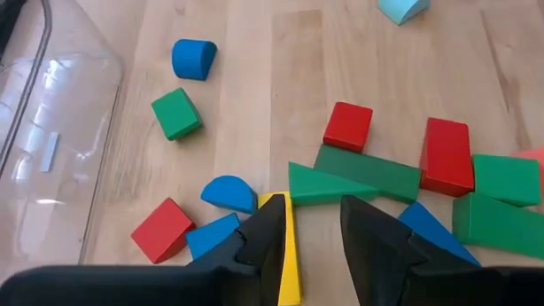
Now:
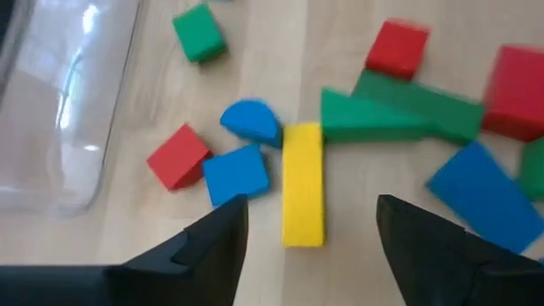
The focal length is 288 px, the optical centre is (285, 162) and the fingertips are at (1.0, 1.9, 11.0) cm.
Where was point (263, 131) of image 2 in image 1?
[240, 203]
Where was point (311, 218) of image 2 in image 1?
[290, 279]
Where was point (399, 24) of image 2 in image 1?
[347, 106]
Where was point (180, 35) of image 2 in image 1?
[158, 117]
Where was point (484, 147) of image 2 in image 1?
[424, 205]
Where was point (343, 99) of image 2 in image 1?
[307, 171]
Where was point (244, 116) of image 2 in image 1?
[223, 191]
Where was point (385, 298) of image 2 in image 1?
out of view
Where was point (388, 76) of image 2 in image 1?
[342, 150]
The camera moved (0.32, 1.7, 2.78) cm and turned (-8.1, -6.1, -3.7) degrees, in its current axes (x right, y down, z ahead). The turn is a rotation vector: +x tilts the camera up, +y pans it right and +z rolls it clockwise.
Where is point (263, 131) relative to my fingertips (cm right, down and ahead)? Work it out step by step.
Same point in image 1: (240, 203)
Lens distortion: small
With the camera's turn undone = (240, 203) rotated by (8.1, 6.1, 3.7) degrees = (270, 160)
Shift in y = 160 - 131 = 29 px
Pixels from centre = 160 - 162 = -2 px
Depth = (focal length * move down - pixels from centre * move ahead) / shift = (288 * 1.7 - (-2) * 2.78) / 29 = (489.6 - (-5.56)) / 29 = 495.16 / 29 = 17.1 cm
Right of the camera = (x - centre x) * depth / focal length = (263 - 285) * 17.1 / 288 = -1.3 cm
Down from the camera = (y - centre y) * depth / focal length = (131 - 162) * 17.1 / 288 = -1.8 cm
From the fingertips = (right, down, depth) - fingertips = (-1.3, -1.8, 17.1) - (1.0, 1.9, 11.0) = (-2.3, -3.7, 6.1) cm
Would the fingertips close on that exact spot? no
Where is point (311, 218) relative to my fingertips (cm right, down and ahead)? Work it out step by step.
Same point in image 1: (290, 279)
Lens distortion: small, but there's too little parallax to triangulate reliably
Estimated depth ≈ 16.5 cm
Right of the camera = (x - centre x) * depth / focal length = (311 - 285) * 16.5 / 288 = 1.5 cm
Down from the camera = (y - centre y) * depth / focal length = (218 - 162) * 16.5 / 288 = 3.2 cm
From the fingertips = (right, down, depth) - fingertips = (1.5, 3.2, 16.5) - (1.0, 1.9, 11.0) = (0.5, 1.3, 5.5) cm
Would the fingertips close on that exact spot? no
